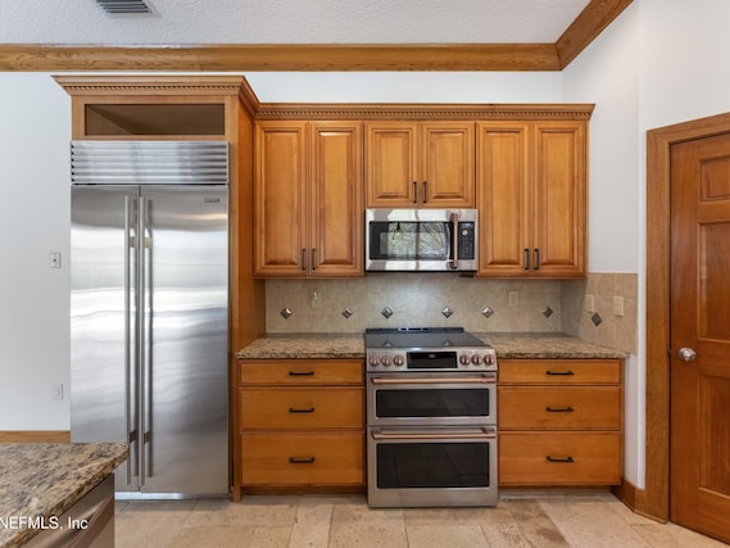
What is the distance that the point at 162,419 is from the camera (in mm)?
2389

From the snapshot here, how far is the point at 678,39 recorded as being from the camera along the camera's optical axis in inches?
87.4

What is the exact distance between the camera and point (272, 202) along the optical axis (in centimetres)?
277

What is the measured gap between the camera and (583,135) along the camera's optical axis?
2814 millimetres

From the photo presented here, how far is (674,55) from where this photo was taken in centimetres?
224

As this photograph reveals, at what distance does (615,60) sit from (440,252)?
1583mm

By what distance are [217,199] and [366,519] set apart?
202 centimetres

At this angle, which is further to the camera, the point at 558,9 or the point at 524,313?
the point at 524,313

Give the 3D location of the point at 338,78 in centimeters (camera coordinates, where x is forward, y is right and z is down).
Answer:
(306, -21, -147)

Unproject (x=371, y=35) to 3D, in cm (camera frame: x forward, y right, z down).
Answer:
(284, 4, -167)

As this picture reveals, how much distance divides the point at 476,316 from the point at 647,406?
1.18m

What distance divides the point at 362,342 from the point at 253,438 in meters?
0.90

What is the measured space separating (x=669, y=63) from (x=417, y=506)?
2.86 metres

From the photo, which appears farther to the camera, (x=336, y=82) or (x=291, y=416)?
(x=336, y=82)

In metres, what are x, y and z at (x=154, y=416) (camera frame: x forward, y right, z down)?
(2.39, -1.25, 0.84)

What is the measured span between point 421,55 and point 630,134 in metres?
1.51

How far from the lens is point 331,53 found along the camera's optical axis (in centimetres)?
298

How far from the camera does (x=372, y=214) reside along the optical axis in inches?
108

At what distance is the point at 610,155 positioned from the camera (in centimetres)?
261

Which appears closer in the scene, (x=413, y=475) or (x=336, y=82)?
(x=413, y=475)

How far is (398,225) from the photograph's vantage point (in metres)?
2.75
